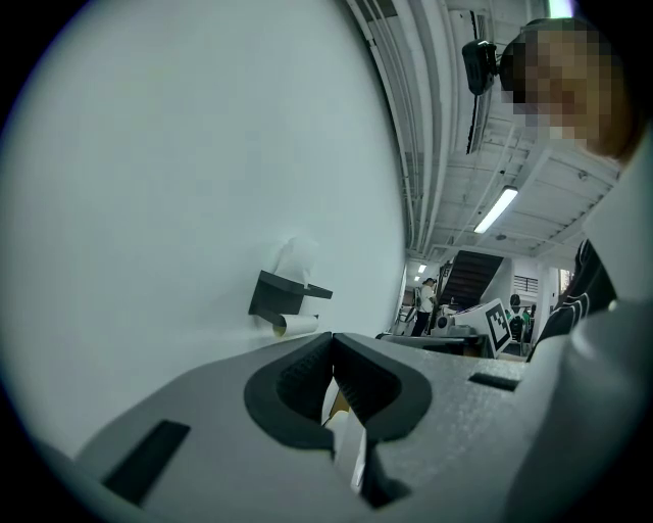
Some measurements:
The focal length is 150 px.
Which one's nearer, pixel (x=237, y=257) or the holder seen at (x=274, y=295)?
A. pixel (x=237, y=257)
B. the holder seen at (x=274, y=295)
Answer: A
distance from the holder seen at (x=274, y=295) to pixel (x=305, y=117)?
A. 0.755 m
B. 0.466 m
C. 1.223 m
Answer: B
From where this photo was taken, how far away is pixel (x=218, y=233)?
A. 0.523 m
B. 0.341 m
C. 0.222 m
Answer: C
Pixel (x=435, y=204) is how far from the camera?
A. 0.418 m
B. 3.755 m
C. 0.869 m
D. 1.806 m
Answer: D
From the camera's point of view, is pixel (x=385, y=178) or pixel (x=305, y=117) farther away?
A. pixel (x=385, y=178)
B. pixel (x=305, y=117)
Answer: A
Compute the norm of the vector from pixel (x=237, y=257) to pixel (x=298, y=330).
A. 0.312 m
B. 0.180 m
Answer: B
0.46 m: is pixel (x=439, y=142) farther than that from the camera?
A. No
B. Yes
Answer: B
